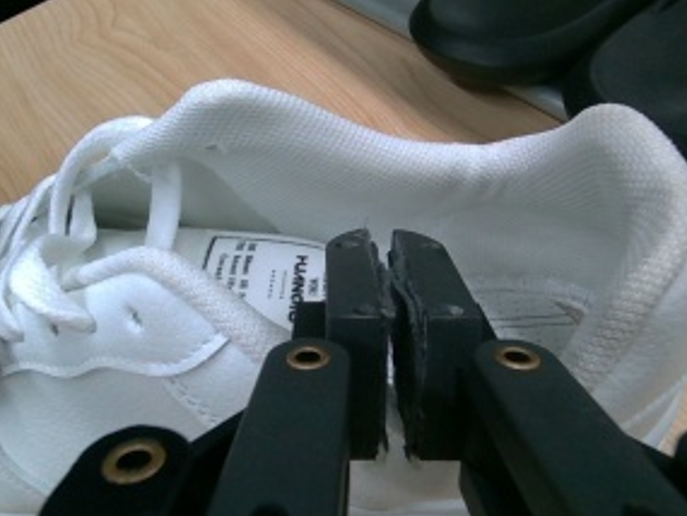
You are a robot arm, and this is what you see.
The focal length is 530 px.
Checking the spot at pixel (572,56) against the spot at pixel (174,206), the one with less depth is the spot at pixel (174,206).
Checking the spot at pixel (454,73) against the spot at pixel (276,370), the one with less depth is the spot at pixel (276,370).
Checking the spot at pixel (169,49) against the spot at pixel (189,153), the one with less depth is the spot at pixel (189,153).
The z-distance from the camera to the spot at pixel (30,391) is 0.131 m.
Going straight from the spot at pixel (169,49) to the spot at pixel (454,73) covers 0.195 m.
